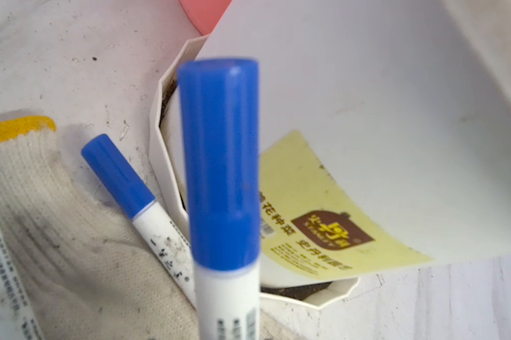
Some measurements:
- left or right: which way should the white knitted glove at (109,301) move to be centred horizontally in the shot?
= right
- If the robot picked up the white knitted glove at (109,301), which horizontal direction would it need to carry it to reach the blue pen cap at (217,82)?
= right
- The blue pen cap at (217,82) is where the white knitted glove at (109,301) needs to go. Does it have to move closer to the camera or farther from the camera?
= closer
